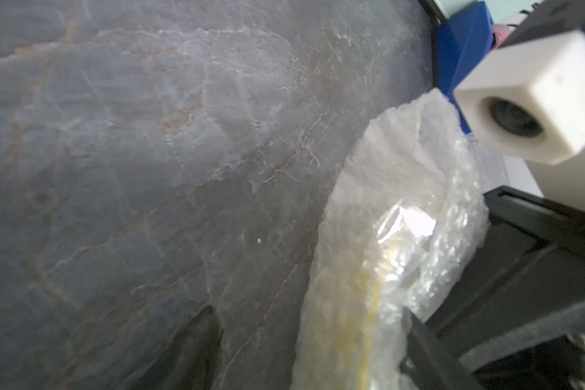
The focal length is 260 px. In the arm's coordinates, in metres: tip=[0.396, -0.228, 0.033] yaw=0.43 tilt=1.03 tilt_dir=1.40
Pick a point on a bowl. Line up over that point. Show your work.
Bowl: pixel (376, 285)
Where the gripper would land: (303, 313)
Error right in the image ≈ 0.004 m
Error up in the image ≈ 0.010 m
Image right, in the arm's axes = (cos(yaw), sin(yaw)) = (cos(0.43), sin(0.43)) = (0.909, 0.417)
Image up, in the arm's axes = (-sin(yaw), cos(yaw)) = (-0.417, 0.909)
Move = error right · image right + error up · image up = 0.004 · (0.909, 0.417) + 0.010 · (-0.417, 0.909) = (-0.001, 0.011) m
Target = tip + move = (0.396, -0.228) + (-0.001, 0.011) = (0.395, -0.217) m
Length of the move = √((-0.001)² + 0.011²) = 0.011 m
Lined up already (within 0.02 m)? 0.011 < 0.02, so yes
